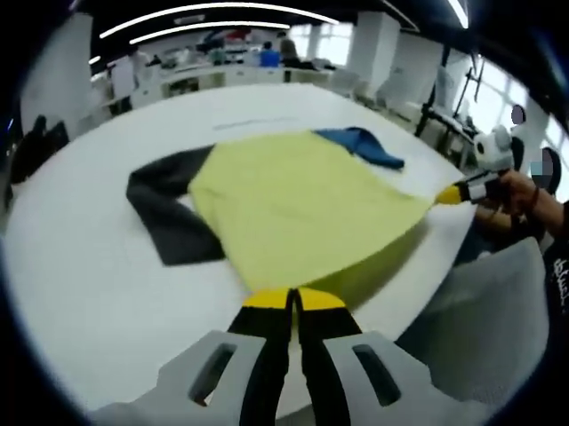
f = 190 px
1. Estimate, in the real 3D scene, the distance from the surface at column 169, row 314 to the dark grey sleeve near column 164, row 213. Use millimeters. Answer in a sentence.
The distance of the surface at column 169, row 314 from the dark grey sleeve near column 164, row 213 is about 127 mm.
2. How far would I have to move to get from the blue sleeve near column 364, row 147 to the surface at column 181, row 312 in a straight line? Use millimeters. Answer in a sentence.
The blue sleeve near column 364, row 147 and the surface at column 181, row 312 are 493 mm apart.
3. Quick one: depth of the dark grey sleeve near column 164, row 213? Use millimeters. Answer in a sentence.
Looking through the camera, the dark grey sleeve near column 164, row 213 is about 206 mm away.
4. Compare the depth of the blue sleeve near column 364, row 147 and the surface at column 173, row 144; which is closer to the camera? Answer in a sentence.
Comparing how far the blue sleeve near column 364, row 147 and the surface at column 173, row 144 are from the camera, the nearer is the surface at column 173, row 144.
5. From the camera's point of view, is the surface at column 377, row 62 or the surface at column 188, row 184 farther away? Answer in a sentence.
Between the surface at column 377, row 62 and the surface at column 188, row 184, the one that lies farther from the camera is the surface at column 377, row 62.
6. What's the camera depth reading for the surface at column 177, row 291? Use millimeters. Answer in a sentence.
The photo places the surface at column 177, row 291 at a depth of 165 mm.
